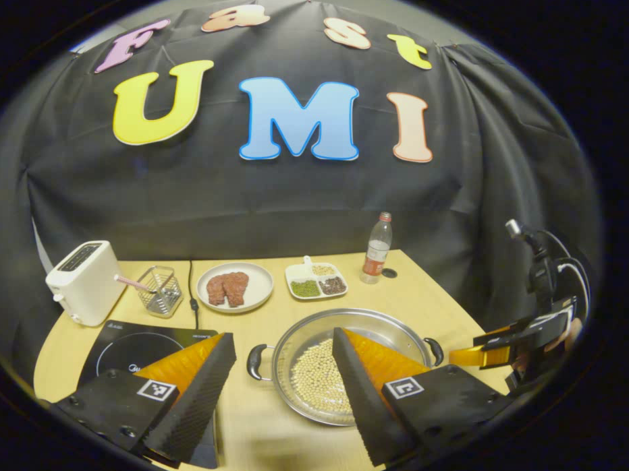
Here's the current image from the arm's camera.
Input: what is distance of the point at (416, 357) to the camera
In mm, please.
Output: Approx. 321 mm.
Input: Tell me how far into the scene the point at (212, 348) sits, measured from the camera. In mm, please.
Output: Approx. 110 mm.
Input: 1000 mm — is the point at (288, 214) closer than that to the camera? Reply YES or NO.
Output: YES.
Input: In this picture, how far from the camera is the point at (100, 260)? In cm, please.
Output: Approx. 35.6 cm.
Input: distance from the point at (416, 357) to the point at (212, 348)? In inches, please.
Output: Approx. 15.3 in.
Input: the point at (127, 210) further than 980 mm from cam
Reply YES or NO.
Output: NO.
